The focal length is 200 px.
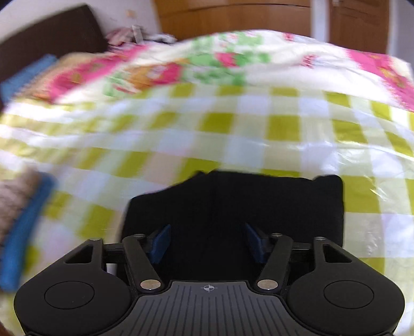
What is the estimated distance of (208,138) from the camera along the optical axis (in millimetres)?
319

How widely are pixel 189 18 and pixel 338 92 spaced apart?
2.07 meters

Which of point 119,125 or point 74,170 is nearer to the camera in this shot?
point 74,170

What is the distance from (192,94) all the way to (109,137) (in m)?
0.20

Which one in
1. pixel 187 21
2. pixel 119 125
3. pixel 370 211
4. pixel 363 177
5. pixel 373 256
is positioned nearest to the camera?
pixel 373 256

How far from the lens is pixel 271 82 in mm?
384

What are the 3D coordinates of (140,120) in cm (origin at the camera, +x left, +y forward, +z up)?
(14.0, 39.9, 10.3)

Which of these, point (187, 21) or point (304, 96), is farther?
point (187, 21)

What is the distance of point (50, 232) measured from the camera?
0.768 ft

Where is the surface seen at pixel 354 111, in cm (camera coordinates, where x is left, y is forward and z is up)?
(-27.7, 29.0, 11.2)

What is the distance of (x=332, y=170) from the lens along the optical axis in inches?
9.14

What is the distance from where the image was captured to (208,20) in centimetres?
168.1

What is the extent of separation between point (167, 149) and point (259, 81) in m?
0.25

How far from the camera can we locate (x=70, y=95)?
578 mm

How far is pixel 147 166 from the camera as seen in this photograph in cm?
29.9

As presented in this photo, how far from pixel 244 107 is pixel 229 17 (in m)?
1.90

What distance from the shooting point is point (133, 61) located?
83.4 centimetres
